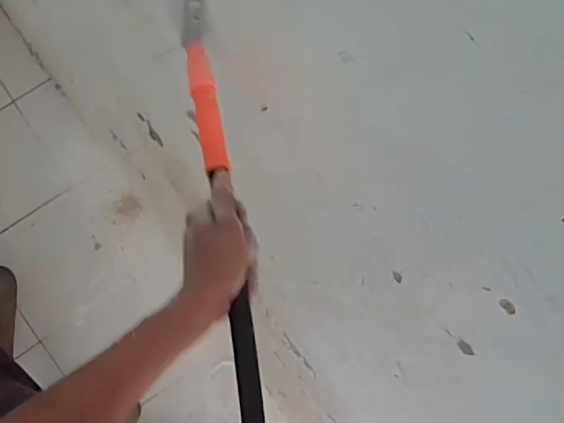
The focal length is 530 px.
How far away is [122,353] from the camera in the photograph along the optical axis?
1.318 feet

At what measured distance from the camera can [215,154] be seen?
0.53 meters

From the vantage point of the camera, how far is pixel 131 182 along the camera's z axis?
1.38 m

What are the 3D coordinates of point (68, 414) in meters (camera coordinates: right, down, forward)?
(-0.163, 0.161, 0.367)

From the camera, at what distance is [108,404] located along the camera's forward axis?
38.9 cm

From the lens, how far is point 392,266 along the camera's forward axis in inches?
23.12

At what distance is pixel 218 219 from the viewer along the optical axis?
1.540 ft

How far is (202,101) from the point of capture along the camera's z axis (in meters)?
0.55

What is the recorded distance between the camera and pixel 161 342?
0.42 m

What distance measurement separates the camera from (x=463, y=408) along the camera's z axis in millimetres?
625

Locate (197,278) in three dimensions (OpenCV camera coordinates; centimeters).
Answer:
(-7.3, 5.8, 44.8)
